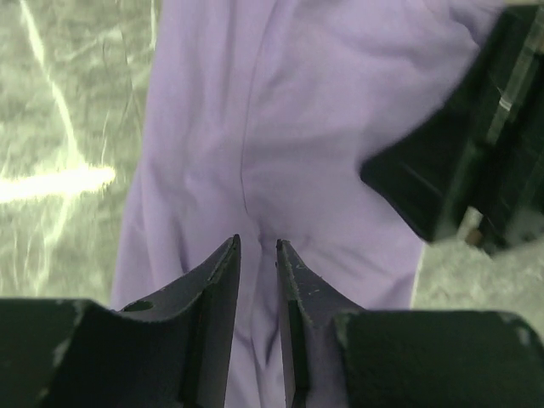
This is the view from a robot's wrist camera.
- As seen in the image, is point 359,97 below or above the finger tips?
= Above.
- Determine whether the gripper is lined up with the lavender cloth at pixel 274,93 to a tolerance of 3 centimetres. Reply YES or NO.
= YES.
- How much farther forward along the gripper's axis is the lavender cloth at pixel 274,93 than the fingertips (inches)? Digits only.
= 4.1
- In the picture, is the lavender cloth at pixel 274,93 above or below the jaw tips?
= Above.
